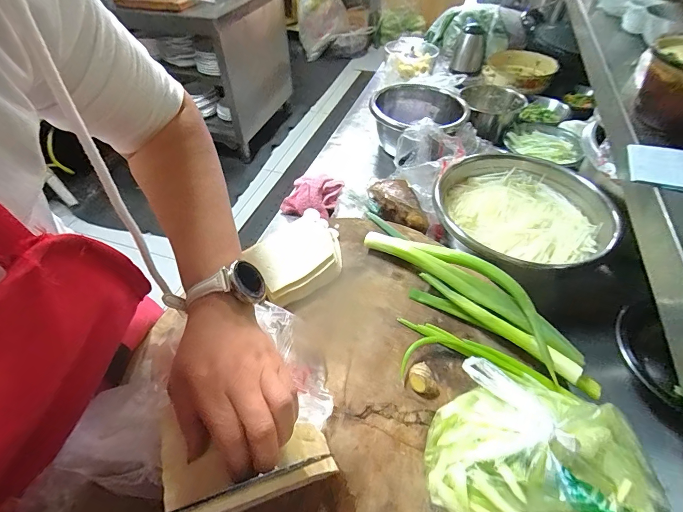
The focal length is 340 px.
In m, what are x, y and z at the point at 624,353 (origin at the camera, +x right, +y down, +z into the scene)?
(0.383, 0.132, 0.466)

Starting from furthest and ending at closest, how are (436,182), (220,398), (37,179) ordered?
(436,182)
(220,398)
(37,179)

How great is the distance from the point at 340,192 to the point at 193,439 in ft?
1.518

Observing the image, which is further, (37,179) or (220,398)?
(220,398)

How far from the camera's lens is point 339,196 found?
609mm

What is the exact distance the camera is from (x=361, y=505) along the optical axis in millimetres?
282

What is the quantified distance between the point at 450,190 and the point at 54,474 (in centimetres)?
60.6

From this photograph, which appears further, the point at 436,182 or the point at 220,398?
the point at 436,182

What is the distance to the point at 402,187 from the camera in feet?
2.000

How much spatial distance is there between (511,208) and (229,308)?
19.11 inches

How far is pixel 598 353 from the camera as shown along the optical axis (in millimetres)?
534

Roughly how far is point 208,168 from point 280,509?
0.980 ft

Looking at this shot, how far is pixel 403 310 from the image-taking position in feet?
1.330

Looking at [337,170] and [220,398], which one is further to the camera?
[337,170]

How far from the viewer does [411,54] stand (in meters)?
0.965

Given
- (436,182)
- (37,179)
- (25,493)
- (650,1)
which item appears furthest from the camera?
(650,1)

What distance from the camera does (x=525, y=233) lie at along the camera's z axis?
530 millimetres

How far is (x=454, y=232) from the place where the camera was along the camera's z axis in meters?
0.499

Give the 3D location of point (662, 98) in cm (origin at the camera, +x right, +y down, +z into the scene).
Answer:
(43.9, -21.6, 47.1)

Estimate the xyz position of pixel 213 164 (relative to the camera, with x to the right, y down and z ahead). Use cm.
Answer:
(-12.1, -8.6, 32.5)

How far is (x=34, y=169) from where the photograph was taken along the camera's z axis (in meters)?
0.174

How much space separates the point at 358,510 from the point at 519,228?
44.3 centimetres

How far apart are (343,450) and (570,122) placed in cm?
88.5
